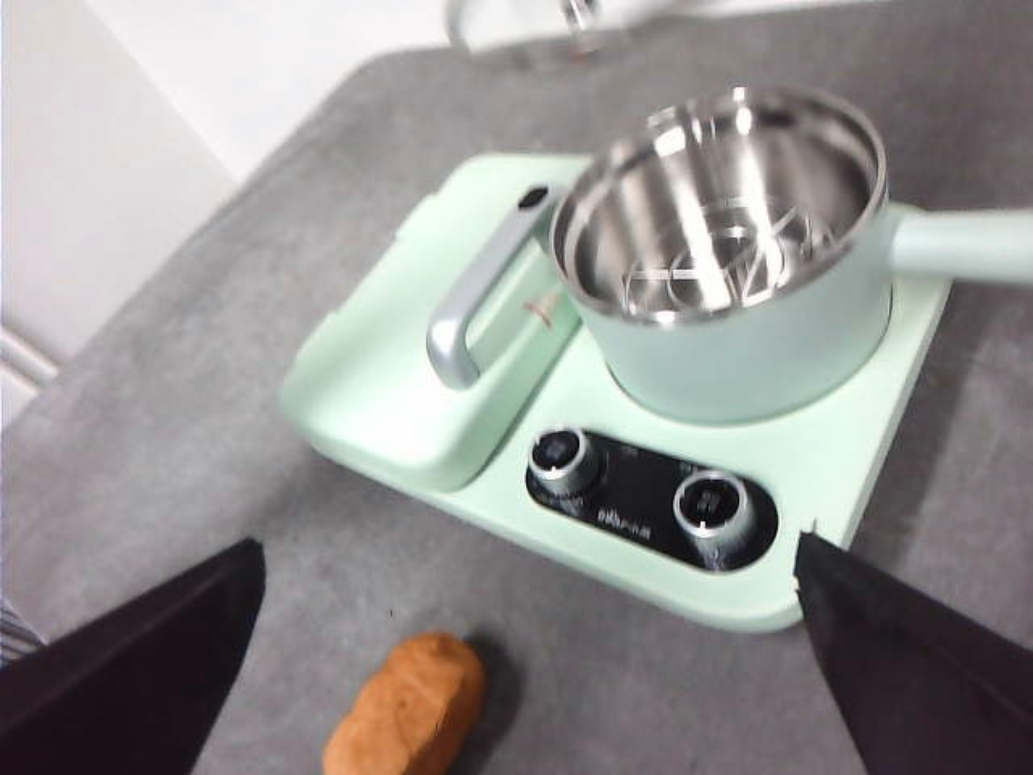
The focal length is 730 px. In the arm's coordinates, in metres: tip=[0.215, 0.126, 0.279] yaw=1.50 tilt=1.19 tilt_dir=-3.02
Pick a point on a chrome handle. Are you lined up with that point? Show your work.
Chrome handle: at (449, 356)
Spot straight below the gripper: below the picture
Offset right in the picture ≈ -0.110 m
Offset up in the picture ≈ 0.223 m
Picture right, in the arm's axes = (cos(yaw), sin(yaw)) = (cos(1.50), sin(1.50)) = (0.071, 0.997)
Picture up, in the arm's axes = (-sin(yaw), cos(yaw)) = (-0.997, 0.071)
Move = offset right · picture right + offset up · picture up = -0.110 · (0.071, 0.997) + 0.223 · (-0.997, 0.071) = (-0.230, -0.094) m
New position = tip + move = (0.215, 0.126) + (-0.230, -0.094) = (-0.015, 0.032) m
Length of the move = √((-0.230)² + (-0.094)²) = 0.248 m
Lined up (within 0.02 m)? 0.248 ≥ 0.02, so no
